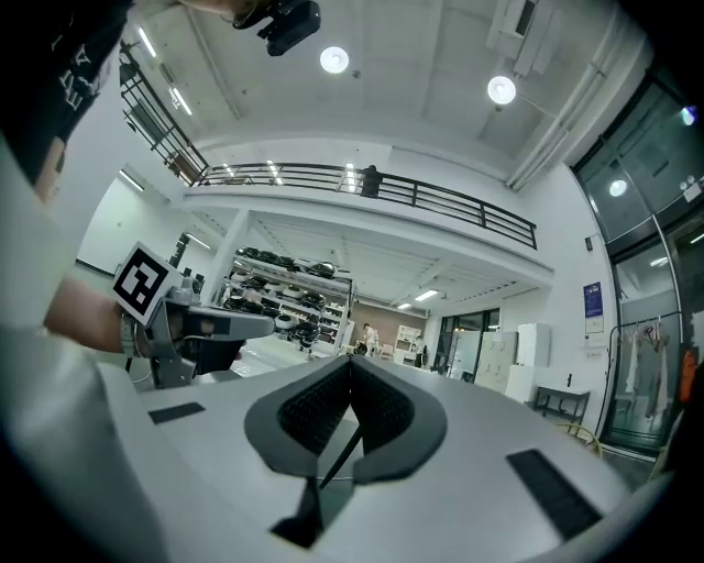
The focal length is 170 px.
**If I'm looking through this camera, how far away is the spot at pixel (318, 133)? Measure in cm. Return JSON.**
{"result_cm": 307.3}

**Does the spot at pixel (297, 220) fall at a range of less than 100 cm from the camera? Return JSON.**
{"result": false}

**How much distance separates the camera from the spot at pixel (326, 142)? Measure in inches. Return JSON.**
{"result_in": 162.5}

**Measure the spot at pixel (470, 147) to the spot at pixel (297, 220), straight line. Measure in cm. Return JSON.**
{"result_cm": 392.9}

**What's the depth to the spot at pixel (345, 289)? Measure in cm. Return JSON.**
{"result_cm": 226.0}

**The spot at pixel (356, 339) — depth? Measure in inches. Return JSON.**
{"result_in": 269.0}

